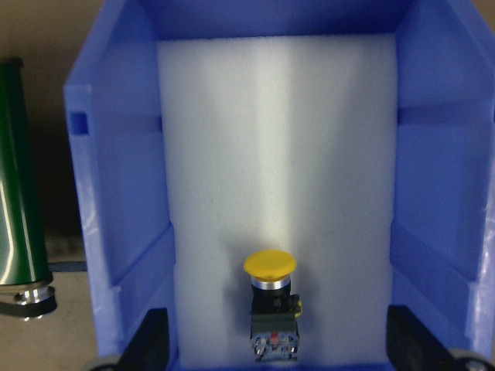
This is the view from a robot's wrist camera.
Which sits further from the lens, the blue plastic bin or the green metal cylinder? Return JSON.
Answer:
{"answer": "green metal cylinder"}
